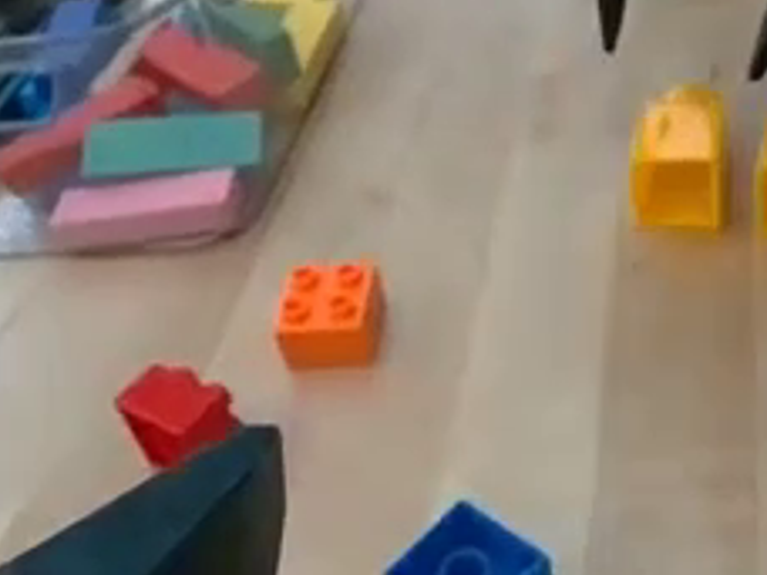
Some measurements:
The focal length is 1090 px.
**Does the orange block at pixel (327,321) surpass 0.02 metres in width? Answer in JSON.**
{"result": true}

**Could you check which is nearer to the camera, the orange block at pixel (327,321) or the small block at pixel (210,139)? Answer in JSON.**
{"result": "orange block"}

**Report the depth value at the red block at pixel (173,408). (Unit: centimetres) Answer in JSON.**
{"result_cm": 33}

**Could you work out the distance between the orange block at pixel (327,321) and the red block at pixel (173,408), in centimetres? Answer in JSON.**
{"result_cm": 6}

